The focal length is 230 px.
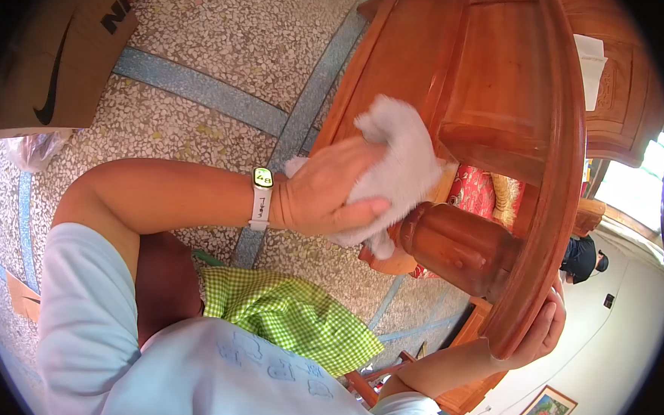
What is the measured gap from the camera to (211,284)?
0.355 m

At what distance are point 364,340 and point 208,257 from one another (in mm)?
454

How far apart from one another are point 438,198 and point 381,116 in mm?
160

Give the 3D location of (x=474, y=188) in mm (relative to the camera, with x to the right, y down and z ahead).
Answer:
(240, -33, 340)

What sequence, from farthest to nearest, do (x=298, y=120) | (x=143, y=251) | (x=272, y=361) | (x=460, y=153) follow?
(x=298, y=120)
(x=460, y=153)
(x=272, y=361)
(x=143, y=251)

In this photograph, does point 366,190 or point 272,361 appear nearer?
point 366,190

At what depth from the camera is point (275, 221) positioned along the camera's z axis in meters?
0.228

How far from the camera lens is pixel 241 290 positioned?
41.2 centimetres

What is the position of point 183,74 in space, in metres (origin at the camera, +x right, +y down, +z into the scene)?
(-0.339, -0.308, 0.391)

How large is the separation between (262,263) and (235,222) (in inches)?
19.19

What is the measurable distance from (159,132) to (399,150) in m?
0.522

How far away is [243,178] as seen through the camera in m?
0.220

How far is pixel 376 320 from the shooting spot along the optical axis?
1.112 m

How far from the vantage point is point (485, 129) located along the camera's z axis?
0.684 feet

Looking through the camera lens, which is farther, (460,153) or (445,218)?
(460,153)

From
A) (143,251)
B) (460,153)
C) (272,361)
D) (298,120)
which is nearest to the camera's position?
(143,251)

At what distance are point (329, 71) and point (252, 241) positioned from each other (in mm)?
529

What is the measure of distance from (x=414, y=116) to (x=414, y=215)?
11.8cm

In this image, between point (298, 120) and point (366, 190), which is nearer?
point (366, 190)

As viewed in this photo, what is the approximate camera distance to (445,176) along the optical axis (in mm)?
291

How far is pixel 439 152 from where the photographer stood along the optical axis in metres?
0.266

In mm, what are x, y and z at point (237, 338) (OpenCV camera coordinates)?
(-104, 146, 214)

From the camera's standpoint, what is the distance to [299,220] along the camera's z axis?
0.224 meters
